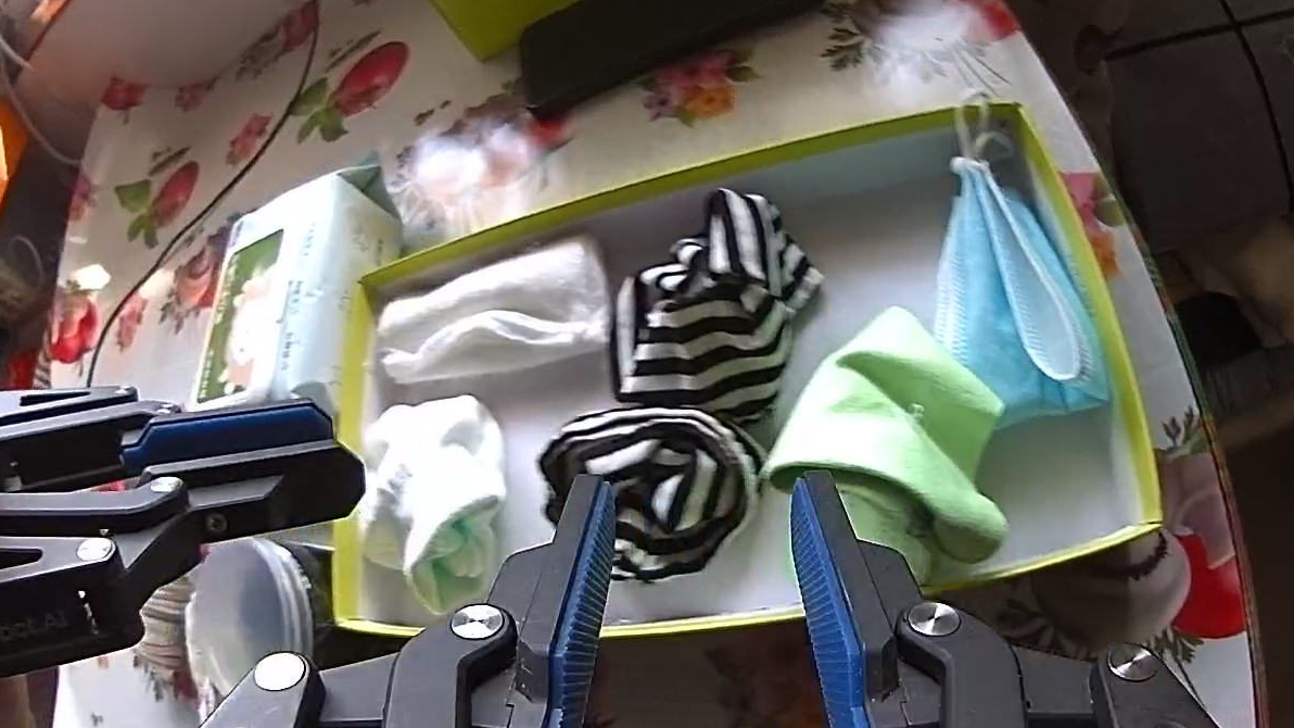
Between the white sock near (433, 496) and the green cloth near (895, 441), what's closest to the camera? the green cloth
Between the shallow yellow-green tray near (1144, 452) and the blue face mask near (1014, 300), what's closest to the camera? the shallow yellow-green tray
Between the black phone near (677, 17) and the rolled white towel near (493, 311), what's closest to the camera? the rolled white towel
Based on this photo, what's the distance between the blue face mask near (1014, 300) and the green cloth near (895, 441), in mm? 63 mm
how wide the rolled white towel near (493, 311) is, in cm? 4.4 cm
